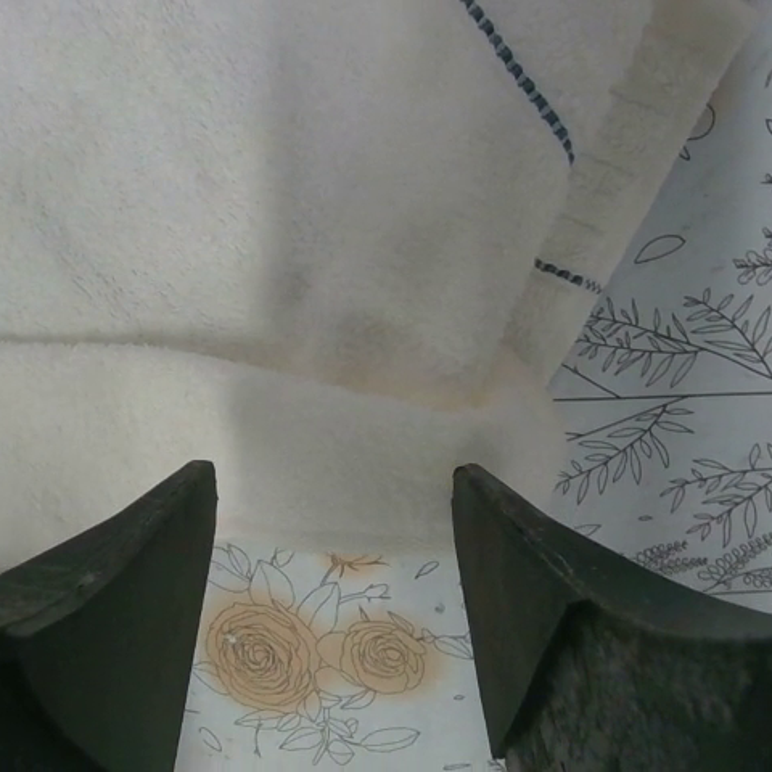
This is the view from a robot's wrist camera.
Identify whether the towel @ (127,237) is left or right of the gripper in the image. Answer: Left.
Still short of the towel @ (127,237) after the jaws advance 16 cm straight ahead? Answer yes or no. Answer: No.
